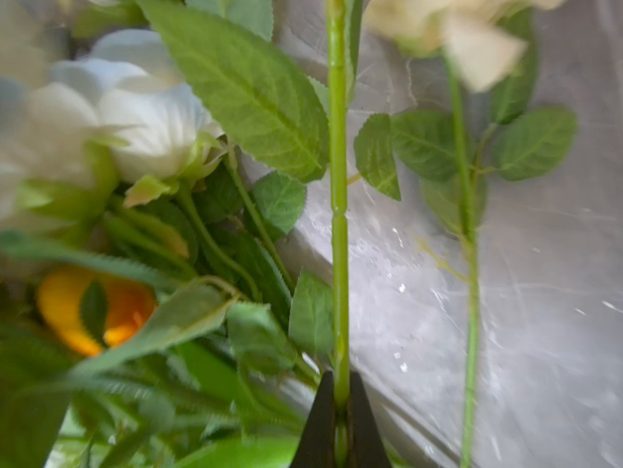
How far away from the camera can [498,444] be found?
6.75 inches

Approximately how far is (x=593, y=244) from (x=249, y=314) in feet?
0.674

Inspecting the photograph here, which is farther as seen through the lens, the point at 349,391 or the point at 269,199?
the point at 269,199

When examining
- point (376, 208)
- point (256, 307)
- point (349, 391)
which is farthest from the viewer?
point (376, 208)

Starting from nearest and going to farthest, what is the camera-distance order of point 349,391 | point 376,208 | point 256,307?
point 349,391 < point 256,307 < point 376,208

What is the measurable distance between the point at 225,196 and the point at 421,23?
0.131 meters

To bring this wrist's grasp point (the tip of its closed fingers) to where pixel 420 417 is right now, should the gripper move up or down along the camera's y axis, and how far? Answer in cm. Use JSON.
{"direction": "down", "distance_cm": 6.9}

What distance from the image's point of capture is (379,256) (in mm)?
165

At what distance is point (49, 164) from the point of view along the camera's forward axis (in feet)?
0.320

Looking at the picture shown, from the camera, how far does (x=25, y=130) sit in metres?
0.092

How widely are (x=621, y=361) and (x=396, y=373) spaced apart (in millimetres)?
144

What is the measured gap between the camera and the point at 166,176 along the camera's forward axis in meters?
0.131

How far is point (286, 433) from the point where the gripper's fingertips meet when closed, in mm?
32

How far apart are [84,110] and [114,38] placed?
0.122 ft

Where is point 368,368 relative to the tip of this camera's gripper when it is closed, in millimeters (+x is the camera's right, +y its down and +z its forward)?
(30, 35, 83)

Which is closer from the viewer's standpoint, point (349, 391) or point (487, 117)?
point (349, 391)

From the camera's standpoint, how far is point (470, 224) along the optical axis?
0.490 feet

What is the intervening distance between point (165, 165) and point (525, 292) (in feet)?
0.699

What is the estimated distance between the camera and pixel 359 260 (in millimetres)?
167

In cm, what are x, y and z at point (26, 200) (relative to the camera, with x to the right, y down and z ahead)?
(-9.0, -1.0, 9.3)

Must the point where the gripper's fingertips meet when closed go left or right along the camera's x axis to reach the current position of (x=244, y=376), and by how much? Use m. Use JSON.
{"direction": "left", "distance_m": 0.043}

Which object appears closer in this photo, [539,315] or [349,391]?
[349,391]

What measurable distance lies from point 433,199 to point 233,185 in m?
0.122

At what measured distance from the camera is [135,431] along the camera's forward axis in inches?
4.80

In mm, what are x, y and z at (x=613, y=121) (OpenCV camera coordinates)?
(171, -60, 132)

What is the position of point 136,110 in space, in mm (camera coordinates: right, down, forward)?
(-70, -46, 113)

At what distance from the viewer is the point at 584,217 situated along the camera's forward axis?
0.464 ft
